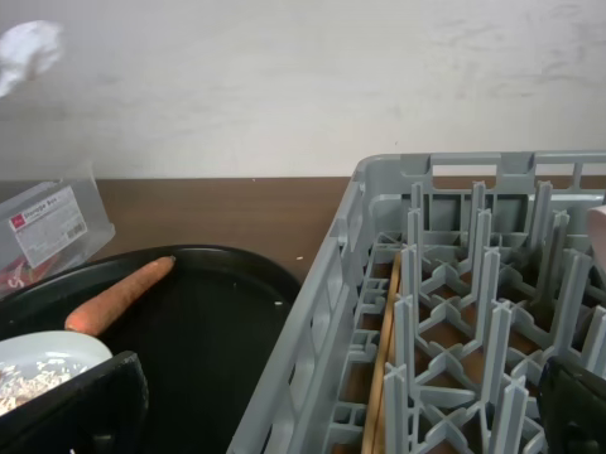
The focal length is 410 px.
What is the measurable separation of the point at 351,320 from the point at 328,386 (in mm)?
72

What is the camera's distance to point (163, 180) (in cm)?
73.8

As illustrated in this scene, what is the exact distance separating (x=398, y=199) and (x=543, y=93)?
0.881 feet

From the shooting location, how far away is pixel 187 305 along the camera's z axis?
1.342ft

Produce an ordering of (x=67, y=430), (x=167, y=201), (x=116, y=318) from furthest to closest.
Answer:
(x=167, y=201) > (x=116, y=318) > (x=67, y=430)

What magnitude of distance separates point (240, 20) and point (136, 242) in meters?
0.332

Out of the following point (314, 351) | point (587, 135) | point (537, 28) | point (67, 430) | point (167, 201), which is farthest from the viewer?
point (167, 201)

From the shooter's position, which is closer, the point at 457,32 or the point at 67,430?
the point at 67,430

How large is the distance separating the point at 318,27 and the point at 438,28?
15.7 centimetres

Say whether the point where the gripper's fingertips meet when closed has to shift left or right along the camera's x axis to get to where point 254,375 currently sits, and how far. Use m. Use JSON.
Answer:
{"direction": "left", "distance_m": 0.044}

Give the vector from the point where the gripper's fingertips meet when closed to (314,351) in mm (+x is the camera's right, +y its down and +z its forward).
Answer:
(0, 38, 144)

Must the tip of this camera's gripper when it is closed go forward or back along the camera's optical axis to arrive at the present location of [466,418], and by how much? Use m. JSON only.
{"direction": "forward", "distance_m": 0.145}

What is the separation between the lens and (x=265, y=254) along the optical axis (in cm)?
47.7

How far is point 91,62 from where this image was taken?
2.202 ft

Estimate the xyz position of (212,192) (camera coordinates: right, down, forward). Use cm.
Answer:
(-14.1, -5.5, 66.1)

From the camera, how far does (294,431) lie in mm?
204

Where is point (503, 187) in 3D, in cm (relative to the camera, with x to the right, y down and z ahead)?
(19.8, -3.9, 39.0)

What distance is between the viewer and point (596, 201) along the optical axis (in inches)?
14.31

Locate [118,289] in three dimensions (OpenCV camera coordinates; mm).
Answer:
(-177, 60, 408)

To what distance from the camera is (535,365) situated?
0.842 ft

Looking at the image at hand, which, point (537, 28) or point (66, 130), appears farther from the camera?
point (66, 130)

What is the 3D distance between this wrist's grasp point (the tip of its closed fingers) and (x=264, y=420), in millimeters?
93

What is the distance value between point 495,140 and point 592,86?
13.0 cm

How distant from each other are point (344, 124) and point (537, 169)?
0.926ft

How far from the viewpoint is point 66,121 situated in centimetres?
74.6

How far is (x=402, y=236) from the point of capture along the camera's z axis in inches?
17.09
